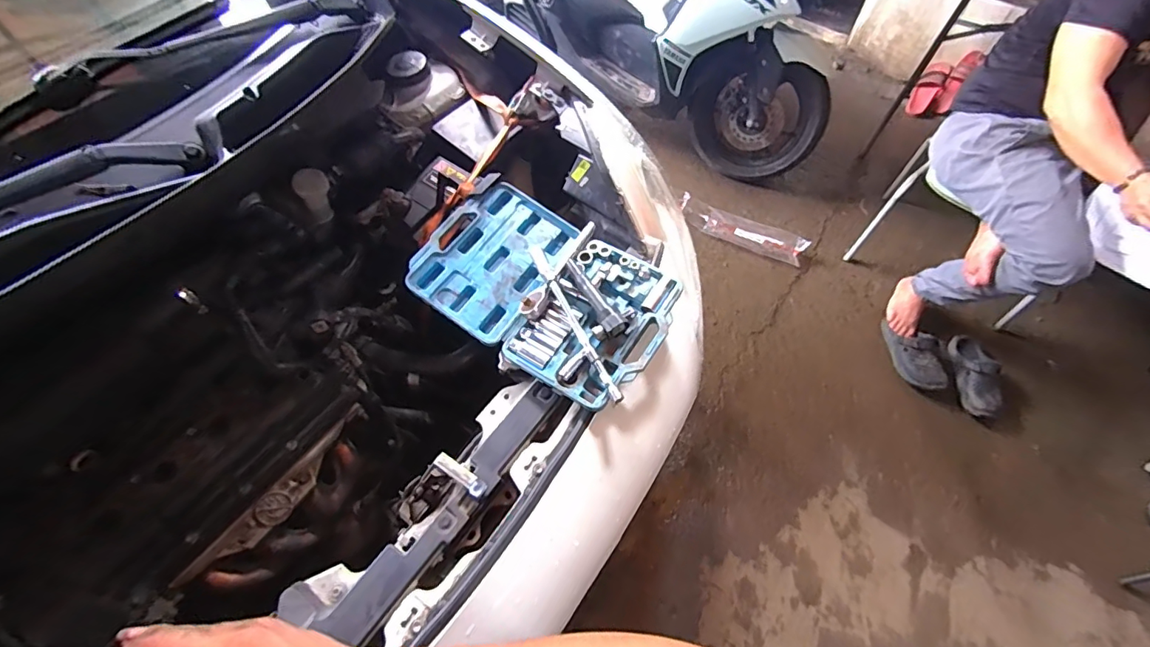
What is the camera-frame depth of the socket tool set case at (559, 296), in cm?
76.3
